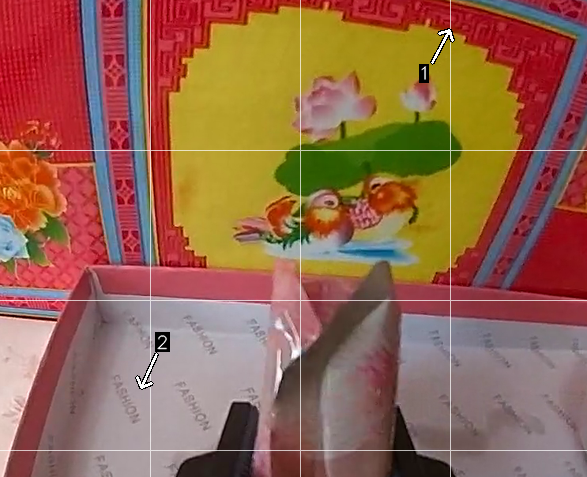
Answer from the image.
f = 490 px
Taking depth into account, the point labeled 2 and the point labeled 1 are 16.4 cm apart.
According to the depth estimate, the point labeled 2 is 17.4 cm from the camera.
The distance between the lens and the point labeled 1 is 12.7 cm.
